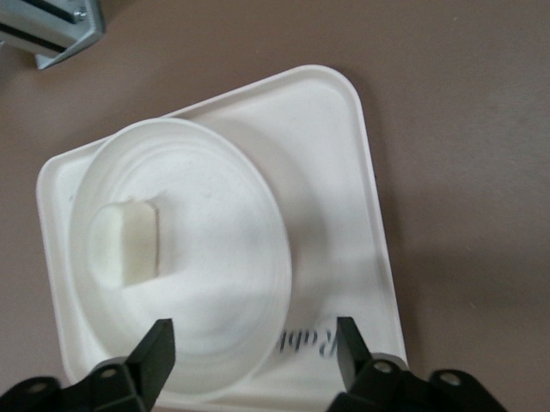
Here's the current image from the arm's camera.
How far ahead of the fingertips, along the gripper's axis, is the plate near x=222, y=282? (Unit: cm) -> The plate near x=222, y=282 is 8.2 cm ahead.
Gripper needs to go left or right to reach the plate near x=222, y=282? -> Left for the plate near x=222, y=282.
